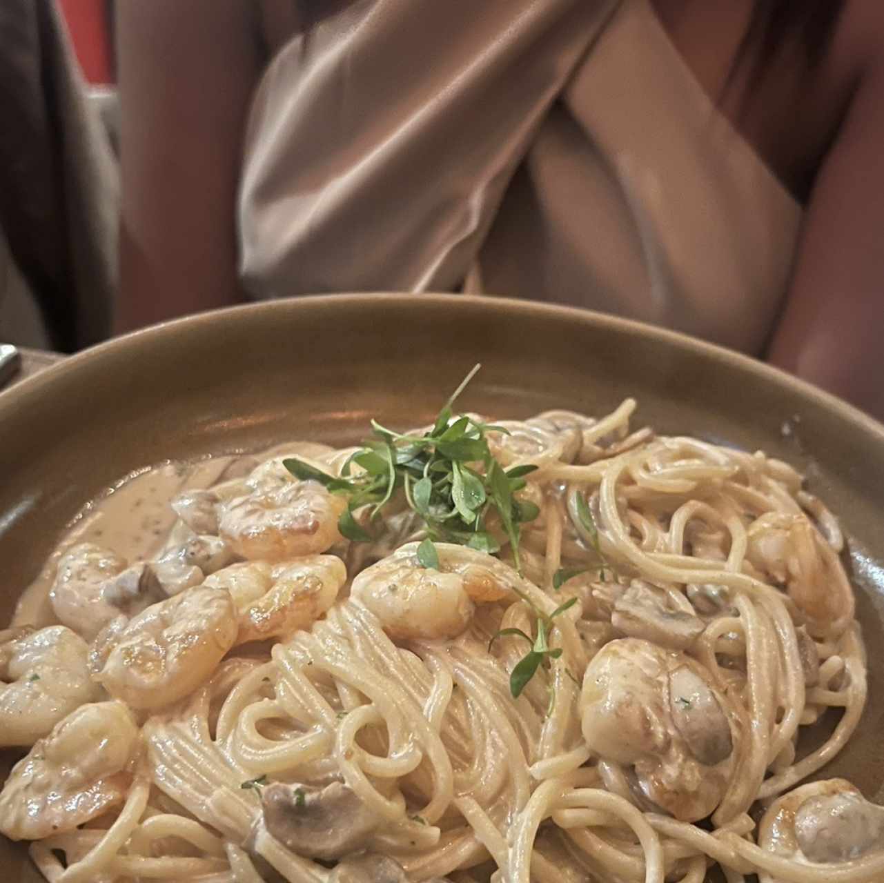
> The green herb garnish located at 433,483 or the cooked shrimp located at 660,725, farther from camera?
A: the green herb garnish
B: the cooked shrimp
A
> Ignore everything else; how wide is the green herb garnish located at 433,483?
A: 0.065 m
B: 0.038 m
A
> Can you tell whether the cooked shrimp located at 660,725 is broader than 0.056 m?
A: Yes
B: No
B
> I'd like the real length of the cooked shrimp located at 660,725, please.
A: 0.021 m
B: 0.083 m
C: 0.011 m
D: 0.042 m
D
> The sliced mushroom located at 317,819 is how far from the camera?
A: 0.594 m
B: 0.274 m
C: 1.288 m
B
